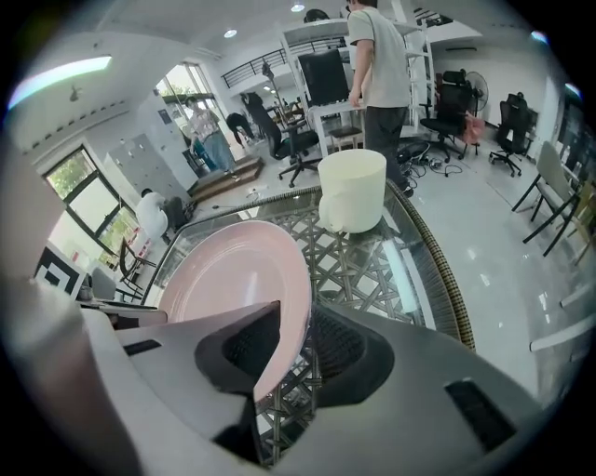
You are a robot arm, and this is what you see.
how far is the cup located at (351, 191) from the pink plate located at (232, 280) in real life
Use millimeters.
170 mm

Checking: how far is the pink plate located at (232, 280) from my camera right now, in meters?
0.159 m

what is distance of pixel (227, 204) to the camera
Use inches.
75.4 in

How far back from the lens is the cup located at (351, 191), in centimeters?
13.6 cm

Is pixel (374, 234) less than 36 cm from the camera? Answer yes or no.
Yes

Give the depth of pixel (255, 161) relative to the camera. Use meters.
2.275 m

